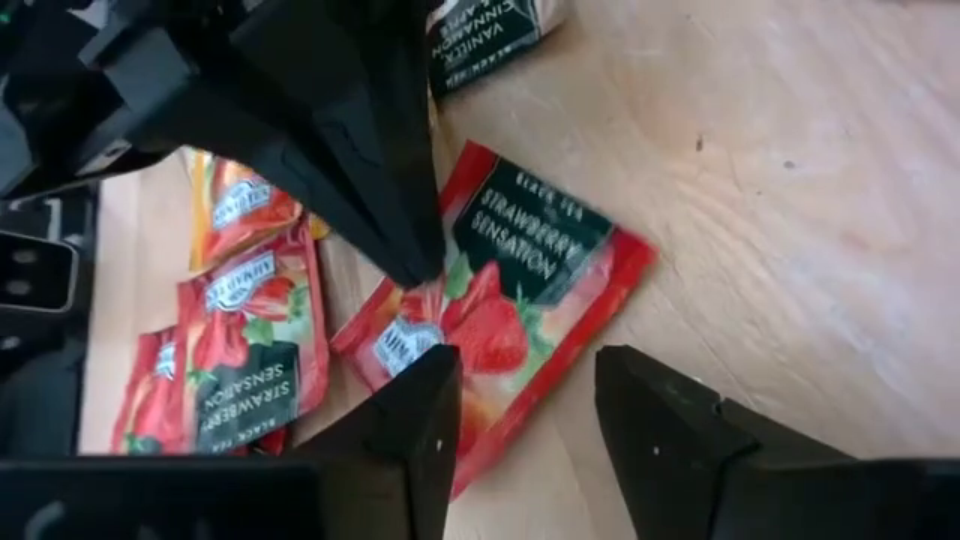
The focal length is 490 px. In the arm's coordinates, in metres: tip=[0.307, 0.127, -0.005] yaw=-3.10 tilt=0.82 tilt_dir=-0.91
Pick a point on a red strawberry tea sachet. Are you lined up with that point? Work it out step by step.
Red strawberry tea sachet: at (524, 285)
Going straight down, the gripper lands at: (529, 356)
Gap right in the image ≈ 0.000 m
Gap up in the image ≈ 0.016 m
Image right, in the arm's axes = (cos(yaw), sin(yaw)) = (cos(-3.10), sin(-3.10)) = (-0.999, -0.042)
Image up, in the arm's axes = (-sin(yaw), cos(yaw)) = (0.042, -0.999)
Move = gap right × image right + gap up × image up = 0.000 × (-0.999, -0.042) + 0.016 × (0.042, -0.999) = (0.001, -0.016) m
Goal = tip + move = (0.307, 0.127) + (0.001, -0.016) = (0.308, 0.111) m
Distance to move = √(0.001² + (-0.016)²) = 0.016 m
Lined up (within 0.02 m)? 0.016 < 0.02, so yes
